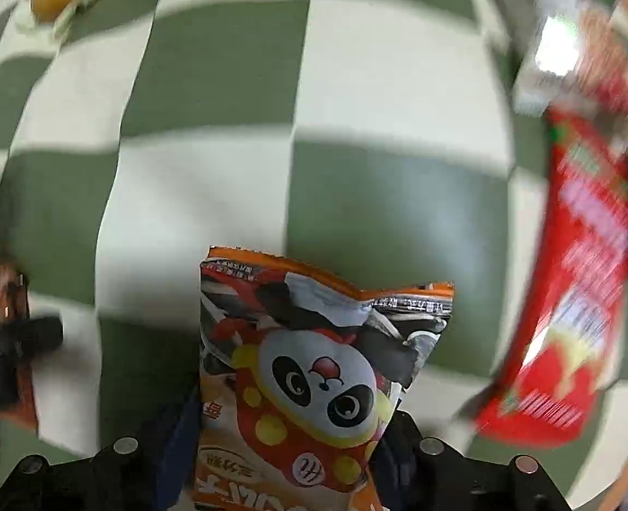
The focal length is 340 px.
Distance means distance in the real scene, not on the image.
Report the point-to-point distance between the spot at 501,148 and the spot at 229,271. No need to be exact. Roughly 12 centimeters
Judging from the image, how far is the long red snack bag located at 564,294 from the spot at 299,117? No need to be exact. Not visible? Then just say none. Roughly 12 centimeters
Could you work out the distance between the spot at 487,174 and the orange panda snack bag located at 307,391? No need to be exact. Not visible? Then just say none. Roughly 10 centimeters
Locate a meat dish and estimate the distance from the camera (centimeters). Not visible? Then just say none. none
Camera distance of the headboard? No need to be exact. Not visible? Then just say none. none
